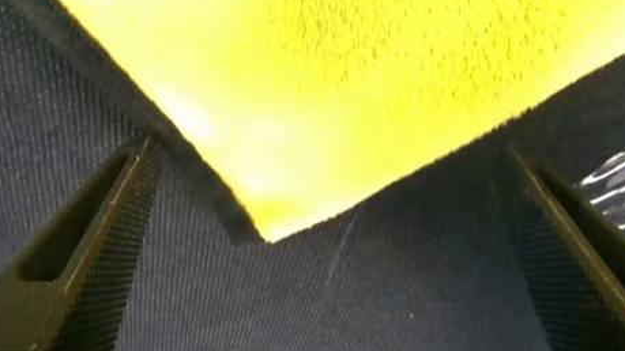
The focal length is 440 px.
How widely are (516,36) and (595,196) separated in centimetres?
6.5

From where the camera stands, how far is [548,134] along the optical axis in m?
0.129

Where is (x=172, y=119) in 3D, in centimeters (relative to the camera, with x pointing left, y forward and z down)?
(3.6, 11.2, -1.4)

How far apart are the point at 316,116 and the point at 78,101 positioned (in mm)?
63

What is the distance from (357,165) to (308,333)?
84 mm

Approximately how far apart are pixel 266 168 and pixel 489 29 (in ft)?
0.212

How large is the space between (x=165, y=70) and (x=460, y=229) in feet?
0.336

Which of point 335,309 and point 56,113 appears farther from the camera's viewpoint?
point 335,309

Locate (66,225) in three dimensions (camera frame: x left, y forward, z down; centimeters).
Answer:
(5.0, 8.6, 1.0)

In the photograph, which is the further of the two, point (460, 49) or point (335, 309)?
point (335, 309)

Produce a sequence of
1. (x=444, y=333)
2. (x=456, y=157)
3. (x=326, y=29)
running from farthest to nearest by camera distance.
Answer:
1. (x=444, y=333)
2. (x=456, y=157)
3. (x=326, y=29)

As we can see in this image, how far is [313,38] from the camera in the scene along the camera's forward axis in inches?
4.11

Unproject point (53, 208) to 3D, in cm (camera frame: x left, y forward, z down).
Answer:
(8.1, 13.3, 1.0)

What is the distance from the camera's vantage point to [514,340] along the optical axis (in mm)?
177

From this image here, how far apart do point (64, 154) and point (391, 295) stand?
118 millimetres

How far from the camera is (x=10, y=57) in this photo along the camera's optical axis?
0.106 m

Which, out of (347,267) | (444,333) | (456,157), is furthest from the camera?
(444,333)

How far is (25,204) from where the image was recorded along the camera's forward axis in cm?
13.0

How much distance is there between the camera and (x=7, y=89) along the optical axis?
0.111 metres

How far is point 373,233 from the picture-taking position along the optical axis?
14.5cm

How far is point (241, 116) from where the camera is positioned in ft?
0.369

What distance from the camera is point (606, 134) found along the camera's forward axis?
12.8cm

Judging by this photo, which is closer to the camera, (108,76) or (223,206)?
(108,76)
